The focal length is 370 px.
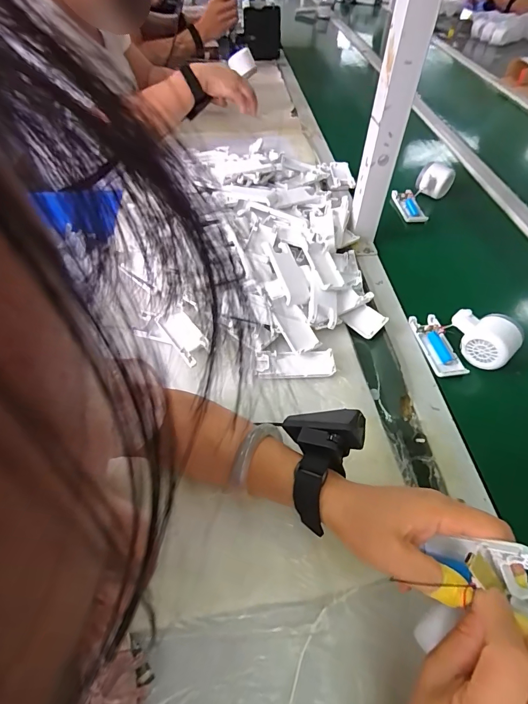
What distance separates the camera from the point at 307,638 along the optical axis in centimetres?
30.6

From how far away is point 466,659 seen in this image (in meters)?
0.21

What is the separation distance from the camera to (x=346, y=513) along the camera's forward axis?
0.902 ft

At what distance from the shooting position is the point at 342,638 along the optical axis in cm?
30.7

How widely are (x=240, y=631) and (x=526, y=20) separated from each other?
7.299 ft

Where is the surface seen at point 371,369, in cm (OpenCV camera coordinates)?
(14.0, 2.3, 48.2)

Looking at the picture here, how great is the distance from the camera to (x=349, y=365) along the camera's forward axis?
48.5cm

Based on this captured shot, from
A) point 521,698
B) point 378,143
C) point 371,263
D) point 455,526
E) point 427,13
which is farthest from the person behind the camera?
point 371,263

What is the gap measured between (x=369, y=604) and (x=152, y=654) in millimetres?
183

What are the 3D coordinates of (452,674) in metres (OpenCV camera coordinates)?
(0.109, 0.186, 0.213)

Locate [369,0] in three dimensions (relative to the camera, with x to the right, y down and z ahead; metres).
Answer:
(0.561, -1.877, 1.971)

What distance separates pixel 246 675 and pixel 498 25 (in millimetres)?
2162

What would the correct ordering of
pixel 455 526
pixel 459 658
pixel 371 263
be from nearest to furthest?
pixel 459 658 → pixel 455 526 → pixel 371 263

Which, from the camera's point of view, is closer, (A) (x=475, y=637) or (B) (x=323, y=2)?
(A) (x=475, y=637)

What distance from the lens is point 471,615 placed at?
0.754 ft

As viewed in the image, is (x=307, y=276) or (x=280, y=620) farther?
(x=307, y=276)

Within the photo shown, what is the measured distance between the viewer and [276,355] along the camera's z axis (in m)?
0.48

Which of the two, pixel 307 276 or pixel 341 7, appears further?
pixel 341 7

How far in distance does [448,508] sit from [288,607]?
166mm

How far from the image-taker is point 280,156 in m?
0.81

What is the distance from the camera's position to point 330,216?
62.7 centimetres

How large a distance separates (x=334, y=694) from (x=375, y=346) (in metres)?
0.36

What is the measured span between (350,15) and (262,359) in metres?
2.49
